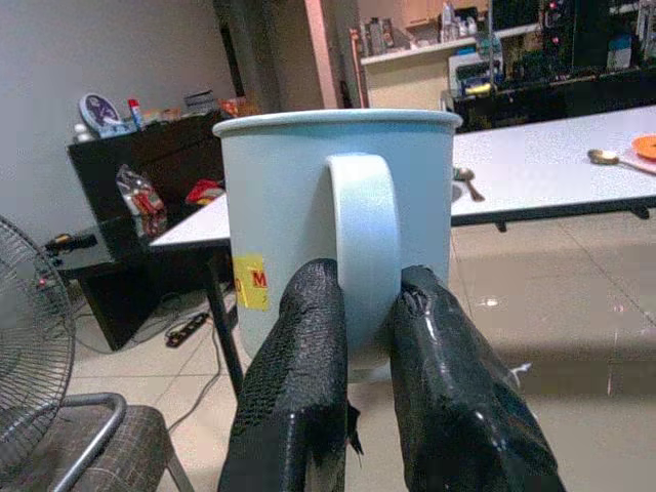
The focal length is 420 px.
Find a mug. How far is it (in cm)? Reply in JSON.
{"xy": [346, 187], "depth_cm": 8.5}
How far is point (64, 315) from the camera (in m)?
0.65
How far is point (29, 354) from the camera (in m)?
0.60
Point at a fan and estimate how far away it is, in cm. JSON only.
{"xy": [37, 328], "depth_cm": 60.9}
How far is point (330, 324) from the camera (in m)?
0.07
